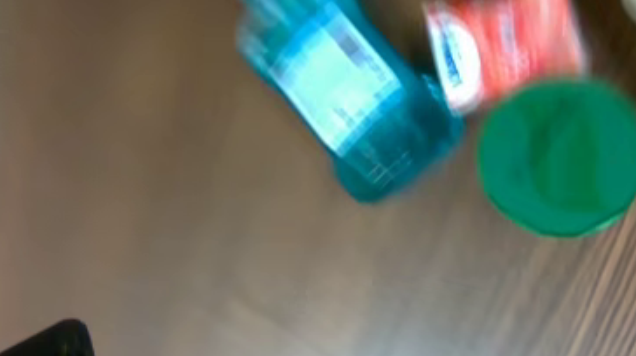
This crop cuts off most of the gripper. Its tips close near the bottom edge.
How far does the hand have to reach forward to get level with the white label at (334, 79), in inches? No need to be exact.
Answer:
8 in
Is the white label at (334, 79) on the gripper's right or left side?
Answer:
left
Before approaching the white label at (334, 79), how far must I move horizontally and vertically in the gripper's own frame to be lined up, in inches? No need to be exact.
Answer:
1 in to the left, then 1 in down
